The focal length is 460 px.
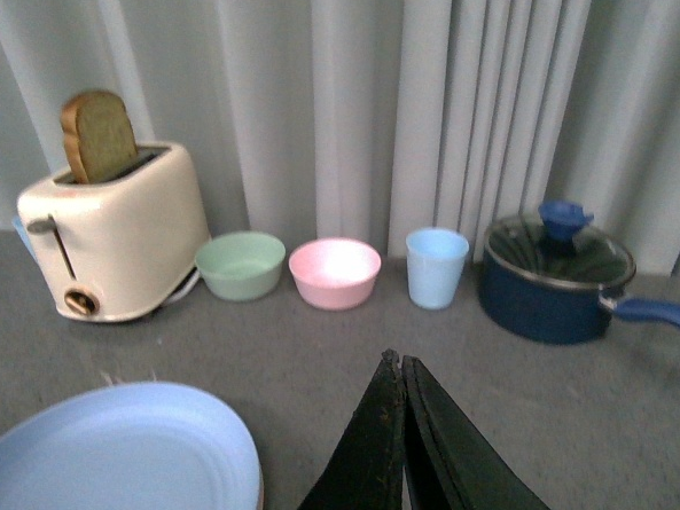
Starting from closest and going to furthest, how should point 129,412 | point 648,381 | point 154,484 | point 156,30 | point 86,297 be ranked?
1. point 154,484
2. point 129,412
3. point 648,381
4. point 86,297
5. point 156,30

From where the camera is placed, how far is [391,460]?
6.7 cm

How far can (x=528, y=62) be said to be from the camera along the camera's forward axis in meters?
0.52

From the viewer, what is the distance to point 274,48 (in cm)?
57.4

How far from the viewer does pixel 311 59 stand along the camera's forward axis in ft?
1.90

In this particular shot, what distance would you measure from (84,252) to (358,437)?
0.50m

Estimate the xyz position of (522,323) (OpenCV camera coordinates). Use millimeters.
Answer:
(209, 79, 516)

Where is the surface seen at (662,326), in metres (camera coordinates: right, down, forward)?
(0.391, 0.086, 0.537)

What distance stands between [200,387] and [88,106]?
343 mm

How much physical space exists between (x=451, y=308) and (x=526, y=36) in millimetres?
328

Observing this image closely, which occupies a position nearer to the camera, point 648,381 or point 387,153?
point 648,381

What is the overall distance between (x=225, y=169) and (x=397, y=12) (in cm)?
32.1

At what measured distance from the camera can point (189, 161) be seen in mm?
629

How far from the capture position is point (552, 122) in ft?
1.81

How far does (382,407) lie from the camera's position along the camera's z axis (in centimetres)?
7.9

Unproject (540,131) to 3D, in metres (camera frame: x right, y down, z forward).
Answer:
(0.250, -0.154, 0.564)

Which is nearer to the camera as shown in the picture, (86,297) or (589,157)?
(86,297)

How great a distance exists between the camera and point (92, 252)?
48.9 centimetres

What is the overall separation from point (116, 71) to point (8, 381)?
0.40 meters

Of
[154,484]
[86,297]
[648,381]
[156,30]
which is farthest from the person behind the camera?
[156,30]

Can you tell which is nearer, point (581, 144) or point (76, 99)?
point (76, 99)

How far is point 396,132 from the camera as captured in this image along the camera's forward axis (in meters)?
0.60

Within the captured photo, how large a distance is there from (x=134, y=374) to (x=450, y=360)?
0.34 metres
